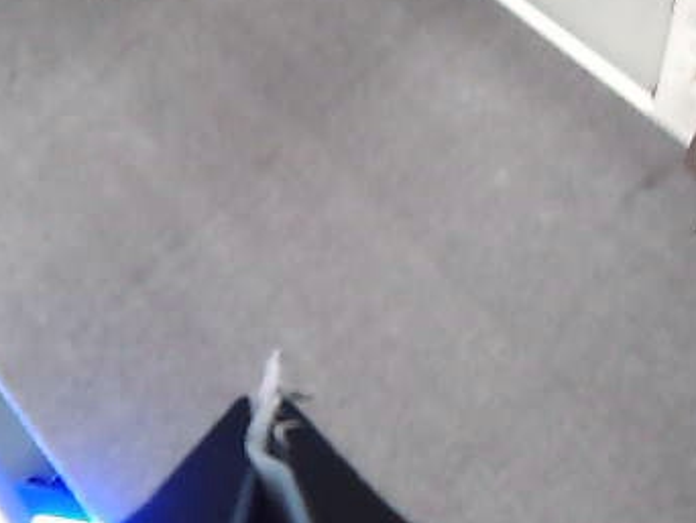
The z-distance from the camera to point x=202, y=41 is 423 mm.
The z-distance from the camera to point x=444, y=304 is 372 mm.
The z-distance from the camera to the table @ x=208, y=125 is 412 mm.
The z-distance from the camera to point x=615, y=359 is 355 mm.
